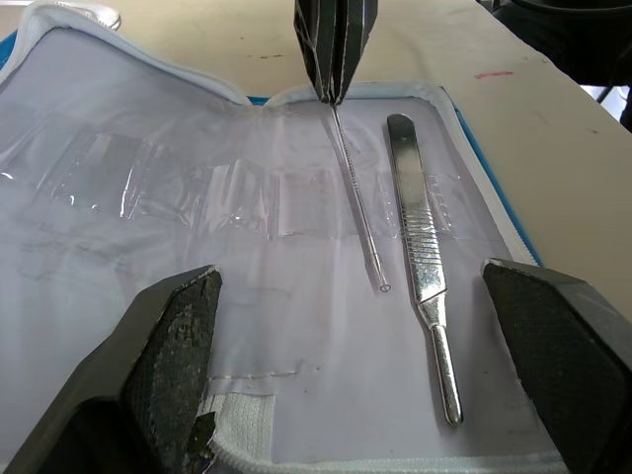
Less than 0.072 m from the camera: is that where the flat silver handle @ [422, 266] is?
Options: Yes | No
-> No
Of the two, point [300, 418] and point [496, 245], which is closest to the camera?
Options: point [496, 245] | point [300, 418]
-> point [300, 418]
Depth to point [52, 280], please.
Options: 0.192 m | 0.097 m
-> 0.097 m
